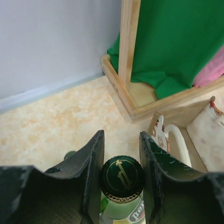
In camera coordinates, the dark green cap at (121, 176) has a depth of 10.8 centimetres.
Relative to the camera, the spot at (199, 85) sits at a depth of 51.0 centimetres.
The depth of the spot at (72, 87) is 58.1 centimetres.
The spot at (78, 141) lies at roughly 48.7 centimetres from the camera.
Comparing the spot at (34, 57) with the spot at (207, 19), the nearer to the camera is the spot at (207, 19).
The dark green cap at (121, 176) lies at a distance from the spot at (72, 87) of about 50.4 centimetres.
